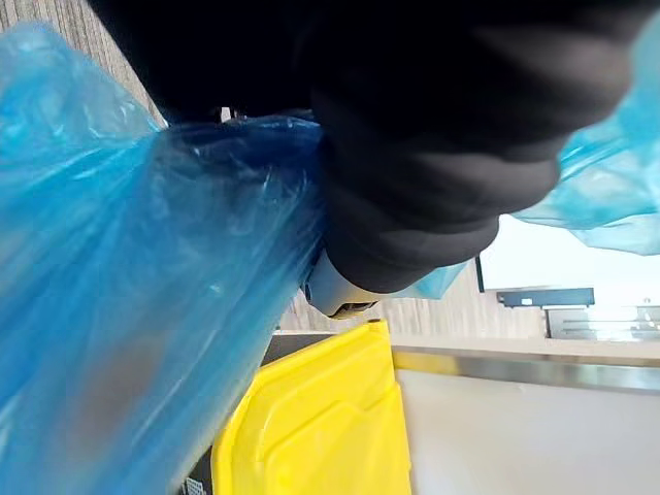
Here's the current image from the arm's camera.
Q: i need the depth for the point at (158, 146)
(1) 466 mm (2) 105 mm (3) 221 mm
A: (2) 105 mm
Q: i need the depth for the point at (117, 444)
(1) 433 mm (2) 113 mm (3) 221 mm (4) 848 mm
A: (2) 113 mm
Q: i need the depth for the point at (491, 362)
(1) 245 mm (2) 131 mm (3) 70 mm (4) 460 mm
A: (4) 460 mm
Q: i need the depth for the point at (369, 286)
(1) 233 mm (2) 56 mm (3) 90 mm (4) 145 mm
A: (3) 90 mm
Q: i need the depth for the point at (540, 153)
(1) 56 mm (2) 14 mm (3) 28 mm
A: (1) 56 mm
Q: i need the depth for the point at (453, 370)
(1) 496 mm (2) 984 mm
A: (1) 496 mm
